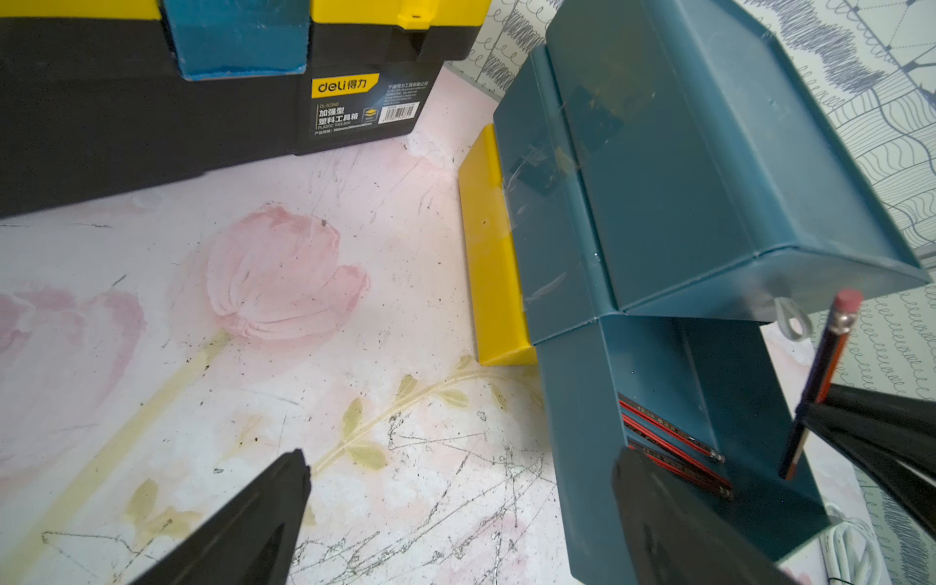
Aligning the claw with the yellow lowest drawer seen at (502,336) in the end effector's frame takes 1.3 in to the right and 2.4 in down.
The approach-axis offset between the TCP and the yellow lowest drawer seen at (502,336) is 5.9 in.
